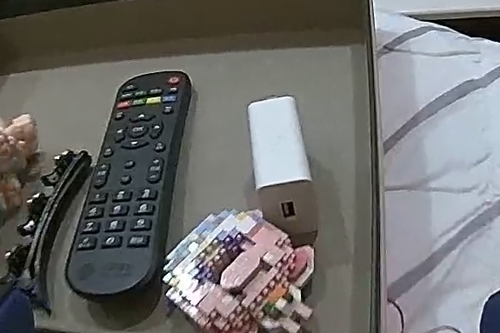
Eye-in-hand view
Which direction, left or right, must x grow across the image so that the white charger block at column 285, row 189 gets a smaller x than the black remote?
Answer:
Left.
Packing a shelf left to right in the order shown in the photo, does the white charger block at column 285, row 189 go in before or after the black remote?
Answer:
After.
